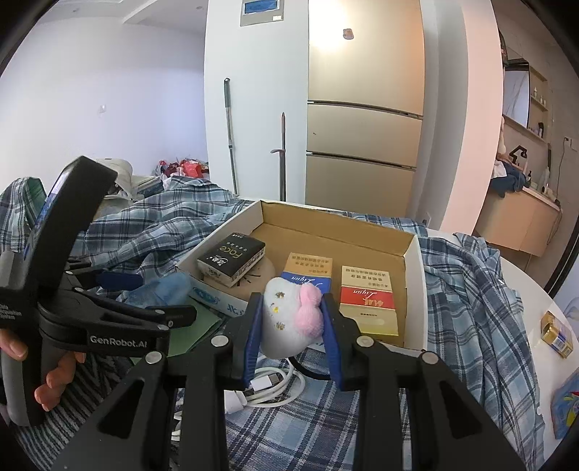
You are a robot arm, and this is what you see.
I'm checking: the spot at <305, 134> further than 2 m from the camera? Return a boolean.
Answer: False
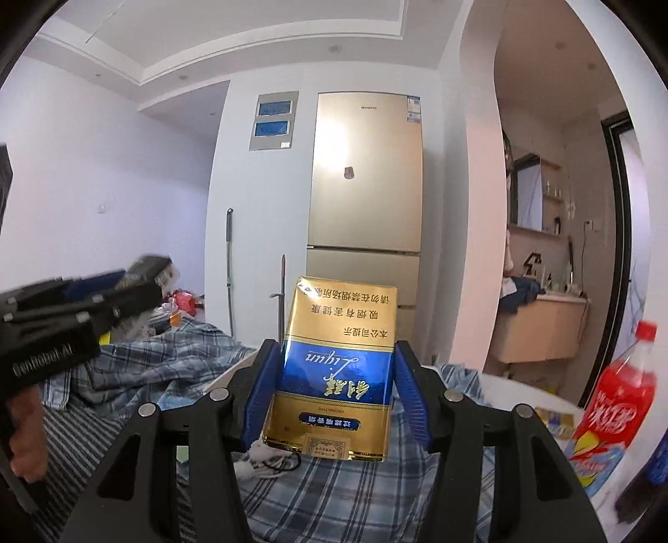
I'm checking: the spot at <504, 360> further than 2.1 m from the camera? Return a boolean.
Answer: False
